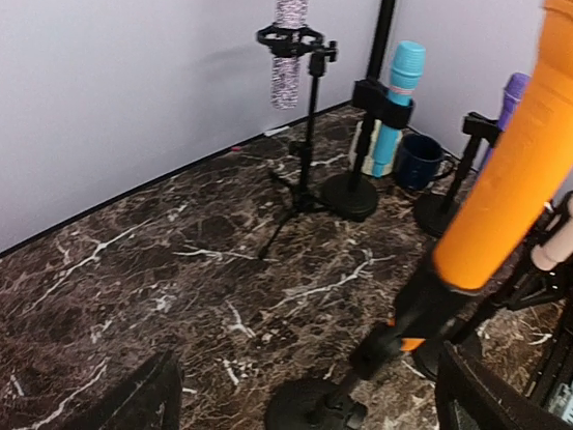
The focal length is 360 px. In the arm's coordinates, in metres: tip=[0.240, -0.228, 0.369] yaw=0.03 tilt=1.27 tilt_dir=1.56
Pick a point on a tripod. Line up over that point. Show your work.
Tripod: at (285, 41)
Spot straight below the gripper: below the picture
Gap right in the picture ~ -0.016 m
Gap up in the picture ~ 0.431 m
Picture right, in the arm's axes = (cos(yaw), sin(yaw)) = (cos(0.03), sin(0.03)) = (1.000, 0.030)
Picture up, in the arm's axes = (-sin(yaw), cos(yaw)) = (-0.030, 1.000)
Move = gap right * picture right + gap up * picture up = -0.016 * (1.000, 0.030) + 0.431 * (-0.030, 1.000) = (-0.029, 0.431) m
Goal = tip + move = (0.240, -0.228) + (-0.029, 0.431) = (0.211, 0.203) m
Distance to move = sqrt((-0.029)**2 + 0.431**2) = 0.432 m
Lined up to begin with (within 0.02 m)? 0.432 >= 0.02, so no
